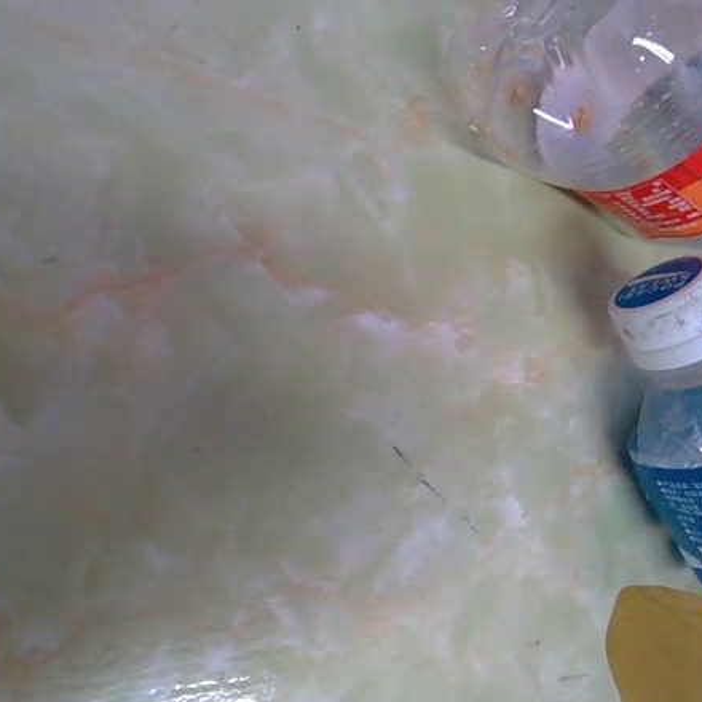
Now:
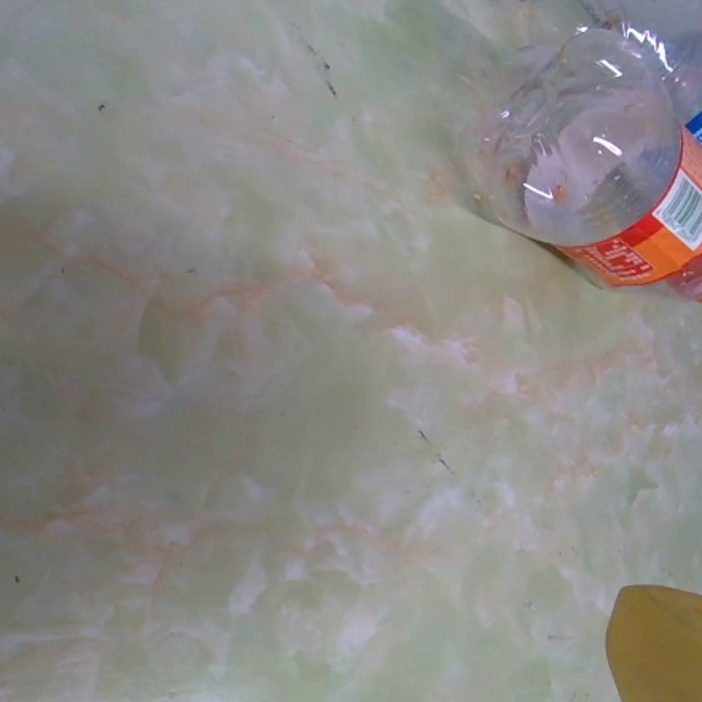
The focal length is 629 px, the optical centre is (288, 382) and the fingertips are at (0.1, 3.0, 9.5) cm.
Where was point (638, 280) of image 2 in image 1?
[683, 230]
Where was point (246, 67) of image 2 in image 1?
out of view
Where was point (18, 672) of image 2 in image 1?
out of view
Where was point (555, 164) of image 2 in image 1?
[578, 80]
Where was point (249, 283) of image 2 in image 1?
[143, 270]
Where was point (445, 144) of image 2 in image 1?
[430, 58]
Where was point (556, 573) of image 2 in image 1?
[570, 600]
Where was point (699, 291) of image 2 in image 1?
out of view
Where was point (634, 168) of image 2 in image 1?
[689, 81]
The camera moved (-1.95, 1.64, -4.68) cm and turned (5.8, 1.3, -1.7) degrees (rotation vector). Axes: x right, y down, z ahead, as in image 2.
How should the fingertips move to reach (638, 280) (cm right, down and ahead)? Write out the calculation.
Same point in image 1: (683, 230)
Lens distortion: small
Corrected for the turn = (683, 230) rotated by (-5.8, -1.3, 1.7) degrees = (660, 309)
Disparity in y = 309 - 280 = 29 px
Pixels from centre = 309 - 382 = -73 px
Depth = (focal length * move down - pixels from centre * move ahead) / disparity = (629 * 1.64 - (-73) * (-4.68)) / 29 = (1031.56 - 341.64) / 29 = 689.92 / 29 = 23.8 cm
Right of the camera = (x - centre x) * depth / focal length = (638 - 288) * 23.8 / 629 = 13.2 cm
Down from the camera = (y - centre y) * depth / focal length = (280 - 382) * 23.8 / 629 = -3.9 cm
From the fingertips = (right, down, depth) - fingertips = (13.2, -3.9, 23.8) - (0.1, 3.0, 9.5) = (13.1, -6.9, 14.3) cm
Would the fingertips close on that exact spot? no
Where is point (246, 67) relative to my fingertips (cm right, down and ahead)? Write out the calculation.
Same point in image 1: out of view, so can't triangulate
Depth by eye ≈ 17.6 cm
Right of the camera = (x - centre x) * depth / focal length = (246 - 288) * 17.6 / 629 = -1.2 cm
Down from the camera = (y - centre y) * depth / focal length = (67 - 382) * 17.6 / 629 = -8.8 cm
From the fingertips = (right, down, depth) - fingertips = (-1.2, -8.8, 17.6) - (0.1, 3.0, 9.5) = (-1.3, -11.8, 8.1) cm
Would the fingertips close on that exact spot? no
